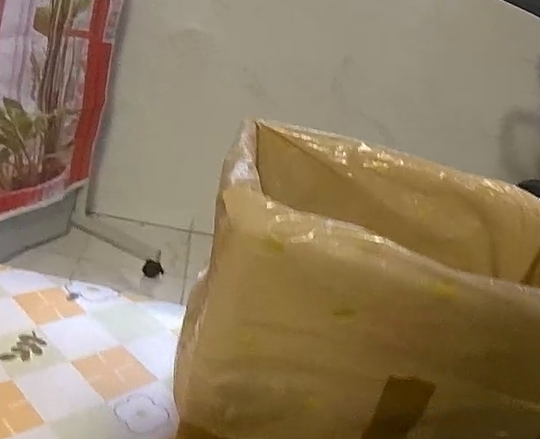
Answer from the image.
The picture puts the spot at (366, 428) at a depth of thirty-one centimetres.
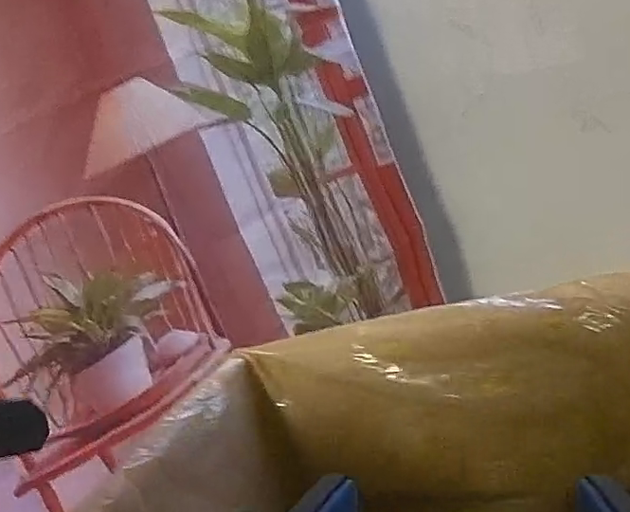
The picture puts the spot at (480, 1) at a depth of one hundred forty-six centimetres.
